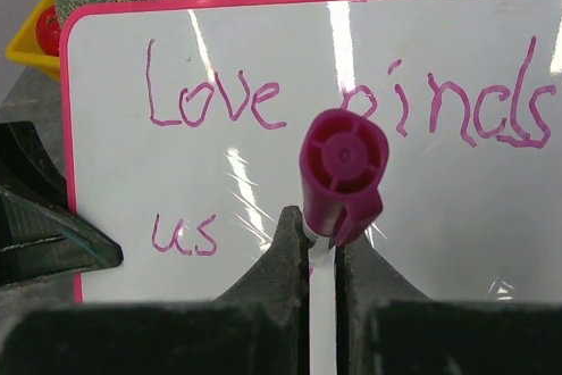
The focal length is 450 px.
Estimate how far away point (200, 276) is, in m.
0.250
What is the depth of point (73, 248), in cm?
26.9
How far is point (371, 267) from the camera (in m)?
0.097
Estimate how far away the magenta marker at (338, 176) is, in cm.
6.3
